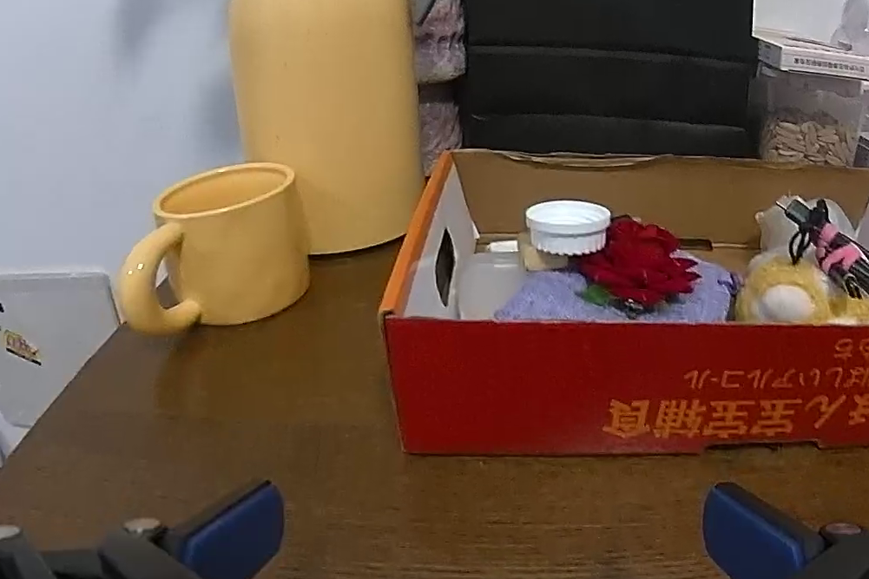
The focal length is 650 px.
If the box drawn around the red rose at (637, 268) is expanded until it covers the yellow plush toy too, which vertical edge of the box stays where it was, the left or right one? left
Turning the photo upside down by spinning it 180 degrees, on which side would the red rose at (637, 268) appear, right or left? left
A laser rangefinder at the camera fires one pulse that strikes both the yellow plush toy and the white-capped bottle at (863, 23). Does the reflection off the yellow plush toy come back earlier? yes
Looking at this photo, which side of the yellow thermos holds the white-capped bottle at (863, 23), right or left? right
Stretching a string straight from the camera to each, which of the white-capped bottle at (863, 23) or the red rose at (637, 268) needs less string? the red rose
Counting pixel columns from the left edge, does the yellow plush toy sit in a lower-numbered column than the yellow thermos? no
